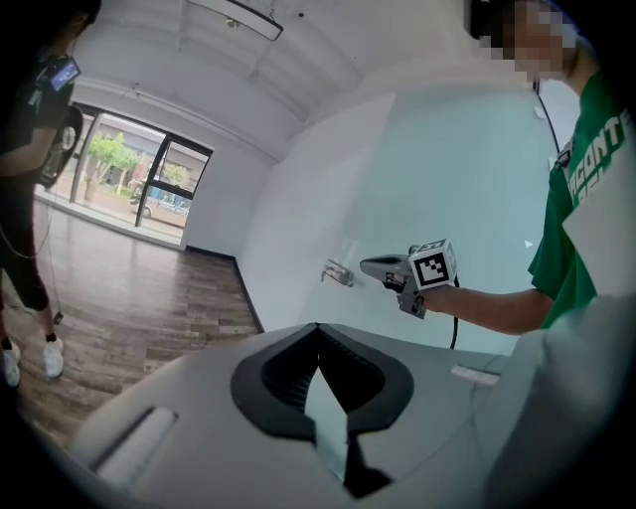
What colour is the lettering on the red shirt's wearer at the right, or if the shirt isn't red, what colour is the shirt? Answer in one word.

Green

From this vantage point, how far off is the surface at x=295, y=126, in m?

2.33 metres.

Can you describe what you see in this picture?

In a bright room with white walls and a wood-look floor, one person on the right holds out a handheld gripper with a black-and-white square marker on it, another person stands on the left near large windows, and black gripper jaws are in the foreground.

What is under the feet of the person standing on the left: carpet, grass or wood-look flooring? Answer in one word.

Wood

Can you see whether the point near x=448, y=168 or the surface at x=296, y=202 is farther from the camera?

The surface at x=296, y=202.

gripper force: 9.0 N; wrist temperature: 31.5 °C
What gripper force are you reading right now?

My gripper force reading is 9.0 N.

